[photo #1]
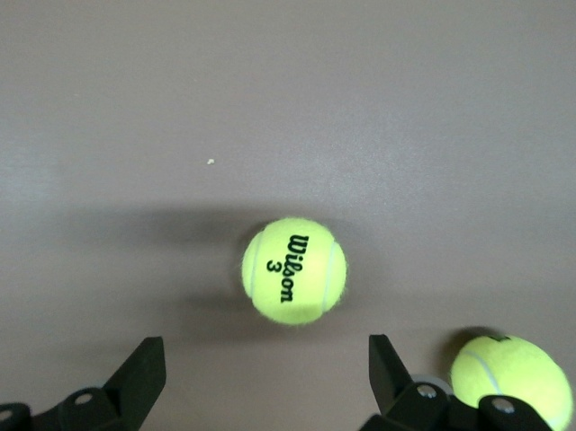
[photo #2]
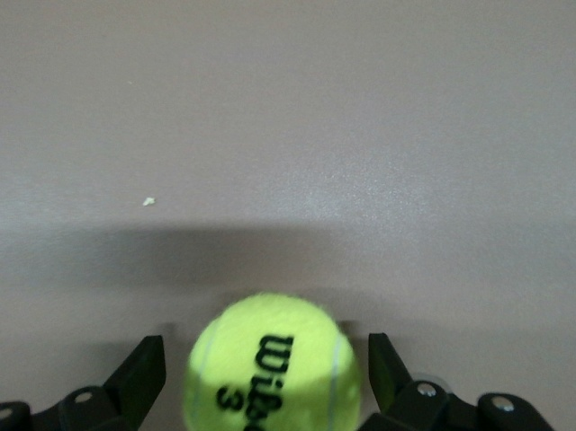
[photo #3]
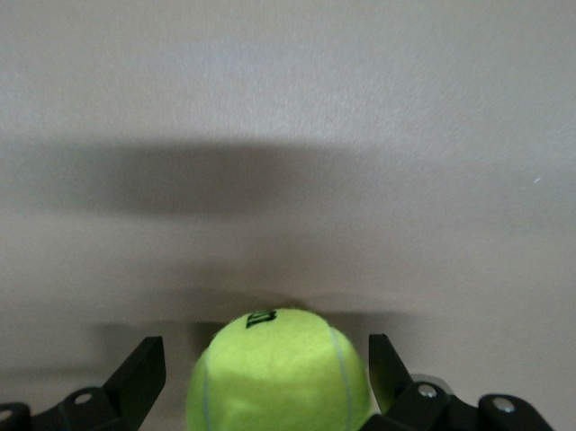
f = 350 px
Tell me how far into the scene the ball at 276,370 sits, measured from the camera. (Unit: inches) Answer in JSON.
{"result_in": 4.9}

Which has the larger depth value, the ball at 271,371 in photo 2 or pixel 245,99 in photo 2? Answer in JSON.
{"result": "pixel 245,99 in photo 2"}

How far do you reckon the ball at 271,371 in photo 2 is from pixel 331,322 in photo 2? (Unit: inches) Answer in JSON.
{"result_in": 1.3}

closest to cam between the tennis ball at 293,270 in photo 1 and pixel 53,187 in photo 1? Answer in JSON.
{"result": "tennis ball at 293,270 in photo 1"}

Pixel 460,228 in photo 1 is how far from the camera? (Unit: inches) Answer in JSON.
{"result_in": 10.3}

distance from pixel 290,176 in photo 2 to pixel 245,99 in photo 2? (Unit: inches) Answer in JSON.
{"result_in": 1.8}

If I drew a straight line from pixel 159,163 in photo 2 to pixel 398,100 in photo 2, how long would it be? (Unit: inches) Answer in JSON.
{"result_in": 4.9}

